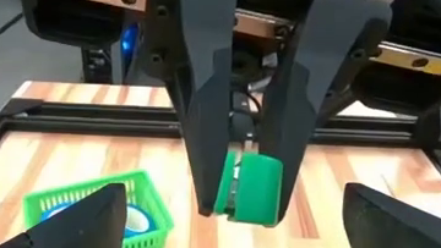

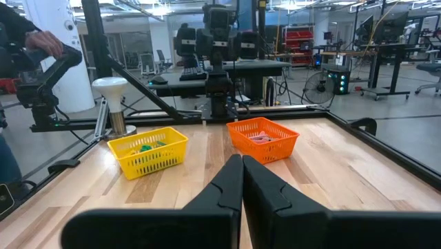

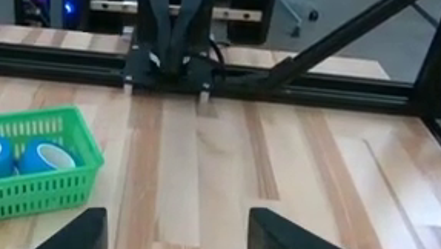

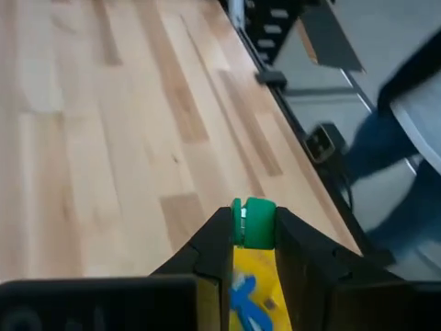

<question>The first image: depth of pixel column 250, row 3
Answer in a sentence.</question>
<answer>The distance from the camera to pixel column 250, row 3 is 160 mm.</answer>
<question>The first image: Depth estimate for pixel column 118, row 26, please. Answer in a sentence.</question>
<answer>Pixel column 118, row 26 is at a depth of 174 mm.</answer>
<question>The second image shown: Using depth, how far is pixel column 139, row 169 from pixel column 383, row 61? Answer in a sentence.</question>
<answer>The segment joining pixel column 139, row 169 and pixel column 383, row 61 has a length of 5470 mm.</answer>
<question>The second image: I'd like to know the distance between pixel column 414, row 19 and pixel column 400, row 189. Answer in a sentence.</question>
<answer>Between pixel column 414, row 19 and pixel column 400, row 189, the distance is 5265 mm.</answer>
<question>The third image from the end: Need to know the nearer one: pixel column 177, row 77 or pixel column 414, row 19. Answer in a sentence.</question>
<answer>Comparing pixel column 177, row 77 and pixel column 414, row 19, the smaller distance from the camera belongs to pixel column 177, row 77.</answer>
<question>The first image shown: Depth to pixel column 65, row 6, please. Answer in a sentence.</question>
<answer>Pixel column 65, row 6 has a depth from the camera of 167 mm.</answer>
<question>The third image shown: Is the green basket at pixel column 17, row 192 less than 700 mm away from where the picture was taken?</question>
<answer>Yes.</answer>
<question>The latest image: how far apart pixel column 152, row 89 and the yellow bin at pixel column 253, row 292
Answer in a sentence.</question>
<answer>Pixel column 152, row 89 and the yellow bin at pixel column 253, row 292 sit about 308 mm from each other.</answer>
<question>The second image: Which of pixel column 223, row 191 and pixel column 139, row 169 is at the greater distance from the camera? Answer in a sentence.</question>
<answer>Of pixel column 223, row 191 and pixel column 139, row 169, the one farther from the camera is pixel column 139, row 169.</answer>
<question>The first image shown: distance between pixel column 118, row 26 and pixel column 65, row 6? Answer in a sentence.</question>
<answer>Between pixel column 118, row 26 and pixel column 65, row 6, the distance is 23 mm.</answer>
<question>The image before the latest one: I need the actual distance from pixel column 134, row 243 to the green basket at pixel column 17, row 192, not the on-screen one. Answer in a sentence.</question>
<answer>distance from pixel column 134, row 243 to the green basket at pixel column 17, row 192 is roughly 117 mm</answer>
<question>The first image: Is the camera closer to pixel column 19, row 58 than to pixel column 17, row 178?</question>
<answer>No.</answer>
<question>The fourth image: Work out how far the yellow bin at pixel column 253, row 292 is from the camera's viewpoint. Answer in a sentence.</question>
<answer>The yellow bin at pixel column 253, row 292 lies at roughly 304 mm from the camera.</answer>
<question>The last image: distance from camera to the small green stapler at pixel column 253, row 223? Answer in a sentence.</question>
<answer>The small green stapler at pixel column 253, row 223 has a depth from the camera of 100 mm.</answer>
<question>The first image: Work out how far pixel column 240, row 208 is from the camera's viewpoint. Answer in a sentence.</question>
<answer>The photo places pixel column 240, row 208 at a depth of 98 mm.</answer>
